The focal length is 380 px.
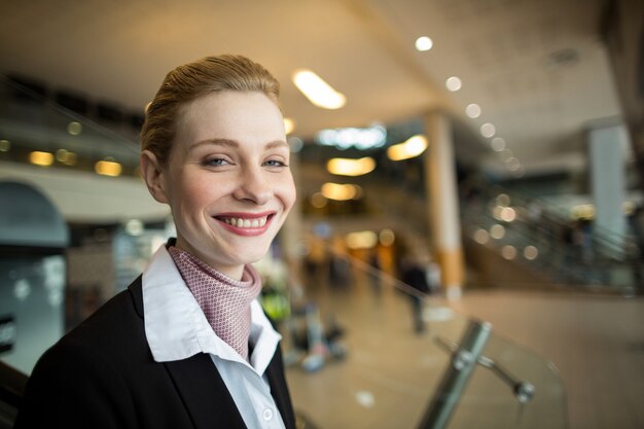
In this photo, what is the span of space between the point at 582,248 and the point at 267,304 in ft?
12.4

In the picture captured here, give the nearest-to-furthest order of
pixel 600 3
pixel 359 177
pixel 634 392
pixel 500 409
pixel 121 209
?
pixel 121 209 → pixel 500 409 → pixel 634 392 → pixel 600 3 → pixel 359 177

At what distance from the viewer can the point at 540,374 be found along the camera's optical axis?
2.19 m

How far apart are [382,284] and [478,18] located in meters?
3.45

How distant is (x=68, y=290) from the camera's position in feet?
6.41

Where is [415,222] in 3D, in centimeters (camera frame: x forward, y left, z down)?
(1527, -372, 33)

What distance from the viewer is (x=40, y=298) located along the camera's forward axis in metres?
2.01

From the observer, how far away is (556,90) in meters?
5.70

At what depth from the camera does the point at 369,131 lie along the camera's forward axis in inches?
109

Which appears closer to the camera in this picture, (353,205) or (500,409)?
(500,409)

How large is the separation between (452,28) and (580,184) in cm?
252

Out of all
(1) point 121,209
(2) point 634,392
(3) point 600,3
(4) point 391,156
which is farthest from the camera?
(4) point 391,156

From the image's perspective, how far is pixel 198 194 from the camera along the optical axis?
879mm

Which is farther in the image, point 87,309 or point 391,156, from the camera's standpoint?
point 391,156

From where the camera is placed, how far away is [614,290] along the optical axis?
3.30 m

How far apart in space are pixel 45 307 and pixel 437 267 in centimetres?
1078

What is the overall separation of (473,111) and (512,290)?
4.45m

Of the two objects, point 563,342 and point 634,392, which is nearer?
point 634,392

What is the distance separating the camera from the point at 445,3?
421cm

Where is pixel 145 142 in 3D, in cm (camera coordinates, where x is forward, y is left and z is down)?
(98, 45, -18)

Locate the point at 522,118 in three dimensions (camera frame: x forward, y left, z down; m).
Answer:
(7.24, -3.79, -1.81)

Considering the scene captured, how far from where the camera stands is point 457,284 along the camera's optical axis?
1115 cm

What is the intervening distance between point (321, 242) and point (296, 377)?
2138mm
